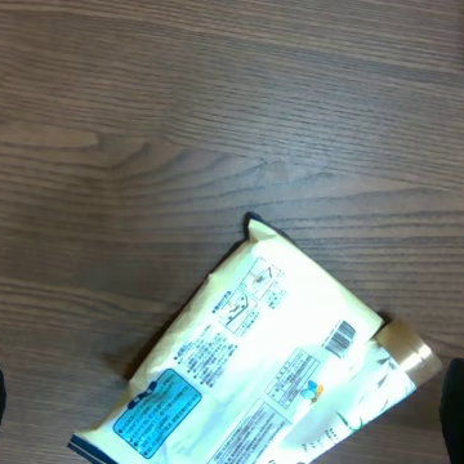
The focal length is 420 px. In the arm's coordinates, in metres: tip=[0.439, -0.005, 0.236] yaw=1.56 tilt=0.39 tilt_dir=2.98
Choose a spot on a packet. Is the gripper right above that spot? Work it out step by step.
Packet: pixel (270, 373)
Going straight down, the gripper lands at: (195, 254)
Error right in the image ≈ 0.055 m
Error up in the image ≈ -0.083 m
Image right, in the arm's axes = (cos(yaw), sin(yaw)) = (cos(1.56), sin(1.56)) = (0.011, 1.000)
Image up, in the arm's axes = (-sin(yaw), cos(yaw)) = (-1.000, 0.011)
Move = error right · image right + error up · image up = 0.055 · (0.011, 1.000) + (-0.083) · (-1.000, 0.011) = (0.084, 0.054) m
Goal = tip + move = (0.439, -0.005) + (0.084, 0.054) = (0.523, 0.049) m
Length of the move = √(0.084² + 0.054²) = 0.100 m
Lined up (within 0.02 m)? 0.100 ≥ 0.02, so no
